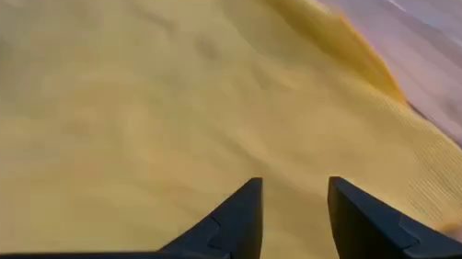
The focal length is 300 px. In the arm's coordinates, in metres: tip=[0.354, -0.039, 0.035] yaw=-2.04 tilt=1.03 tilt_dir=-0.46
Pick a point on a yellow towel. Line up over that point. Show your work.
Yellow towel: at (160, 92)
Spot straight below the gripper: (293, 234)
Error right in the image ~ -0.087 m
Error up in the image ~ 0.098 m
Image right, in the arm's axes = (cos(yaw), sin(yaw)) = (cos(-2.04), sin(-2.04)) = (-0.452, -0.892)
Image up, in the arm's axes = (-sin(yaw), cos(yaw)) = (0.892, -0.452)
Move = error right * image right + error up * image up = -0.087 * (-0.452, -0.892) + 0.098 * (0.892, -0.452) = (0.127, 0.033) m
Target = tip + move = (0.354, -0.039) + (0.127, 0.033) = (0.481, -0.006) m
Length of the move = sqrt(0.127**2 + 0.033**2) = 0.131 m
Lined up before moving (within 0.02 m)? 0.131 >= 0.02, so no
